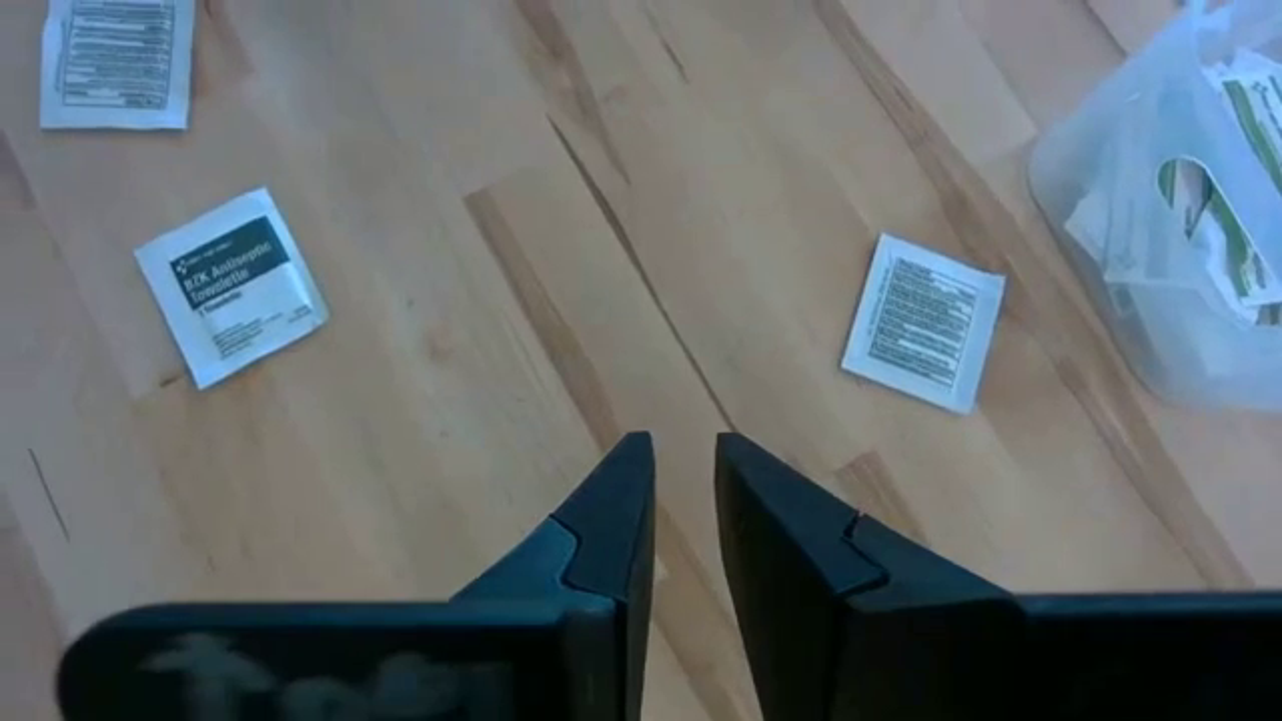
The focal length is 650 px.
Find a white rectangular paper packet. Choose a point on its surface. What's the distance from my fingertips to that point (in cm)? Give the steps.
Where the fingertips would meet: at (699, 467), depth ≈ 10.9 cm
White rectangular paper packet: at (117, 41), depth ≈ 23.7 cm
Ahead = object depth - fingertip depth = 23.7 - 10.9 = 12.8 cm
Right of the fingertips ≈ -20.2 cm
Down from the fingertips ≈ -13.5 cm
Total distance = √(ahead² + right² + down²) = √(12.8² + (-20.2)² + (-13.5)²) = 27.5 cm
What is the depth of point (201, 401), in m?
0.221
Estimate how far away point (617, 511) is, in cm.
7.6
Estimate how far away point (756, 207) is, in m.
0.248
